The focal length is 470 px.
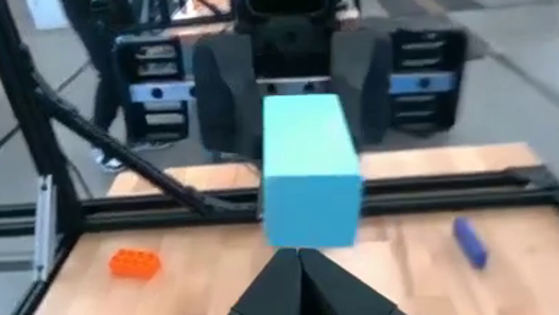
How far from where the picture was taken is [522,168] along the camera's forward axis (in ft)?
2.396

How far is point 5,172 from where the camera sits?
2.701m

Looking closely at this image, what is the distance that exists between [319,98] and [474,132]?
2.728 meters

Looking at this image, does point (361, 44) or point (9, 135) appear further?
point (9, 135)

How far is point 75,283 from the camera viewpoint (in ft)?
2.044

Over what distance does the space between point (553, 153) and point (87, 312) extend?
97.69 inches

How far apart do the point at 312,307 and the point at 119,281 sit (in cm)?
59.5

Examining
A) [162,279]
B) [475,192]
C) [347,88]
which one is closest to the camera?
[347,88]

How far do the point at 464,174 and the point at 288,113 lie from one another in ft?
2.055

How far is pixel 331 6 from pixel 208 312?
16.17 inches

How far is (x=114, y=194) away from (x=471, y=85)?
303.3 centimetres

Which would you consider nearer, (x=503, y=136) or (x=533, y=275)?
(x=533, y=275)

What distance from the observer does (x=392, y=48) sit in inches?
9.50

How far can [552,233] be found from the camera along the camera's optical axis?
0.628 m

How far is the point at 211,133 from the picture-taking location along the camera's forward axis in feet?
0.816

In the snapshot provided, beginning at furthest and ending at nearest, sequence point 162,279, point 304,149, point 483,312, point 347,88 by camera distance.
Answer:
point 162,279
point 483,312
point 347,88
point 304,149

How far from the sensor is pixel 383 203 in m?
0.697

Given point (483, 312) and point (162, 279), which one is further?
point (162, 279)

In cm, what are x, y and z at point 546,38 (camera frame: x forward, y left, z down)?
(400.7, -220.4, -97.8)

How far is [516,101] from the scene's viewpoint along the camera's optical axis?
3010 millimetres

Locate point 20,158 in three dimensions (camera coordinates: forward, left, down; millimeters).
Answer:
(2843, 1613, 4)

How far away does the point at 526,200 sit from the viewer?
2.240 ft

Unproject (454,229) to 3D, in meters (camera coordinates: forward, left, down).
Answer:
(0.641, -0.238, 0.098)
